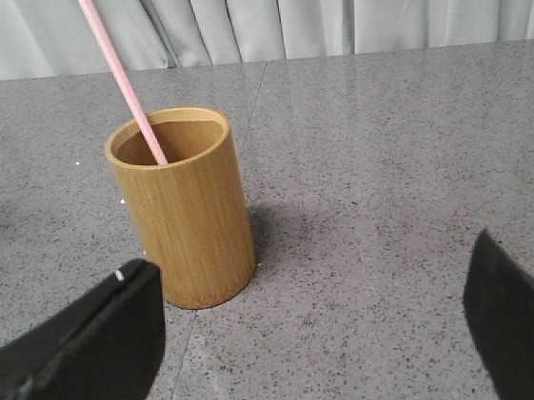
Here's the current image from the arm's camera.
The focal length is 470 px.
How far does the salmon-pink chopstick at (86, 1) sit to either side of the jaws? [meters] 0.148 meters left
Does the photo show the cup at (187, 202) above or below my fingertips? Above
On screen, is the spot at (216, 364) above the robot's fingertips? No
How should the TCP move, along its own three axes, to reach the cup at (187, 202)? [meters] 0.077 meters left, 0.059 meters down and 0.172 meters forward
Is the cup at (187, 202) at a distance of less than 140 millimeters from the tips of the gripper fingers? No
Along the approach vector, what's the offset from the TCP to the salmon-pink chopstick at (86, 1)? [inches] 9.1 inches
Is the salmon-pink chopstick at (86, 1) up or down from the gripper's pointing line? Up
